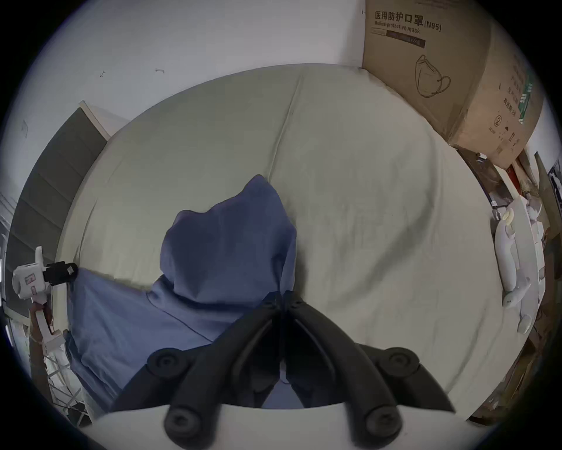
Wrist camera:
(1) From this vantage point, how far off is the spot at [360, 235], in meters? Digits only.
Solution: 0.158
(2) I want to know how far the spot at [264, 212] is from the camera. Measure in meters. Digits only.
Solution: 0.181
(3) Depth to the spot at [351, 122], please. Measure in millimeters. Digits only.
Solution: 239
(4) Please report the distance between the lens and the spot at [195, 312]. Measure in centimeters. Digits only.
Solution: 14.6
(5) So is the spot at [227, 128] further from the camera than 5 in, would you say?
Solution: Yes.
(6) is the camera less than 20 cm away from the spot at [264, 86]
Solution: No.
